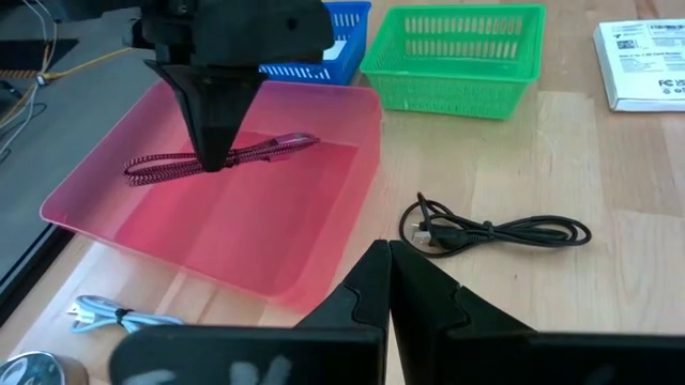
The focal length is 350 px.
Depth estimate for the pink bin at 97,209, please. Somewhere near 33.2 cm.
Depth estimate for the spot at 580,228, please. Somewhere near 24.9 cm.
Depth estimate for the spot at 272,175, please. Somewhere near 34.8 cm.
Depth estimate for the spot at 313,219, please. Somewhere near 30.9 cm.
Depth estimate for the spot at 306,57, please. Somewhere near 18.6 cm.
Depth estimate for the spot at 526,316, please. Somewhere near 23.0 cm.
